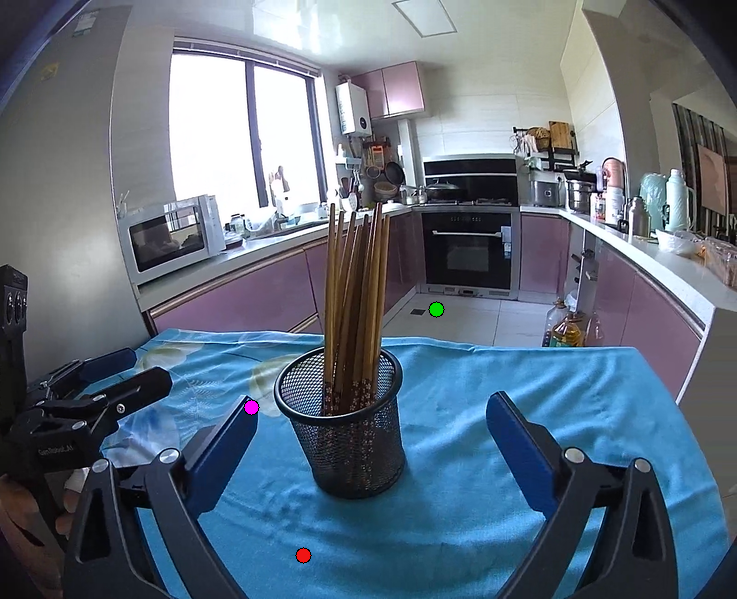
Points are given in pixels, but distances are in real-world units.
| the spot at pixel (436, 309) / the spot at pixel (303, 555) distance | 87.7 in |
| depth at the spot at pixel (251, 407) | 4.2 in |
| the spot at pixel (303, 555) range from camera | 5.8 in |
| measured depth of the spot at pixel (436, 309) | 89.7 in |
